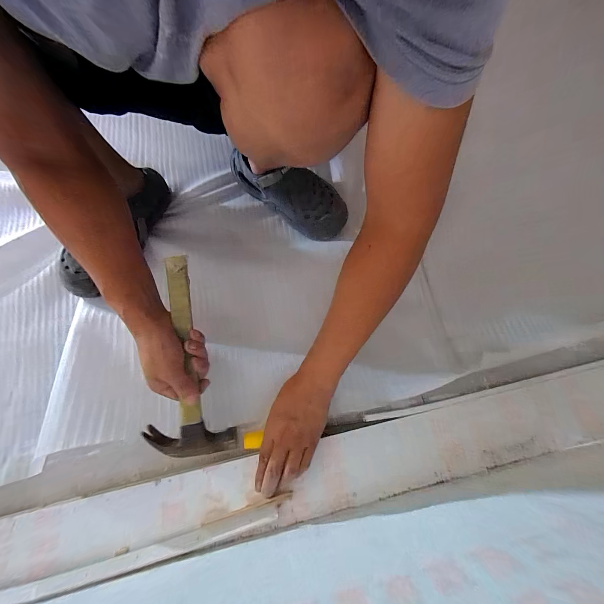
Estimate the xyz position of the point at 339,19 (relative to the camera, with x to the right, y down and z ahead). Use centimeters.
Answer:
(2.0, -14.9, 13.8)

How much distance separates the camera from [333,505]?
368mm

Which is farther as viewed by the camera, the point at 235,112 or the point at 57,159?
the point at 57,159

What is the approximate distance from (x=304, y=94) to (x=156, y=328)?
324 millimetres

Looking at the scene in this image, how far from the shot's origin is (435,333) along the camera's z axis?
0.491 m

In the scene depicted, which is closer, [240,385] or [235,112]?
[235,112]

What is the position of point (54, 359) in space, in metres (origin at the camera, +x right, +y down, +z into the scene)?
(-0.455, 0.105, 0.478)

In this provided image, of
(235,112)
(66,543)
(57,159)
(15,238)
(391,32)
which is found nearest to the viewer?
(391,32)

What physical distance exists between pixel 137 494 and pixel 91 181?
0.437 metres

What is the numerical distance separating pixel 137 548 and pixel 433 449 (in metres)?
0.437

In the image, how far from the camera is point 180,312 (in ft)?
1.255

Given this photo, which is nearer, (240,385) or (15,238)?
(240,385)

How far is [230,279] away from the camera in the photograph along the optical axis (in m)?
0.531

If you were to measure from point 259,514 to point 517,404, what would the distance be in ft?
1.438

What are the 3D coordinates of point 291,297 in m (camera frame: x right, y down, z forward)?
(-0.021, -0.010, 0.515)

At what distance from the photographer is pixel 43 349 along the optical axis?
48.5 centimetres

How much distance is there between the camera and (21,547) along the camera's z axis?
0.348 meters

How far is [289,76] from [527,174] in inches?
20.71

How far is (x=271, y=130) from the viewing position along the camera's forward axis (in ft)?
0.646

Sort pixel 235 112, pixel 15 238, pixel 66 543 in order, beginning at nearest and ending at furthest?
1. pixel 235 112
2. pixel 66 543
3. pixel 15 238

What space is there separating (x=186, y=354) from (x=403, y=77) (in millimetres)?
378

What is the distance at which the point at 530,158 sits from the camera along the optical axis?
0.459 metres

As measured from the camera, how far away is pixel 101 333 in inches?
18.02
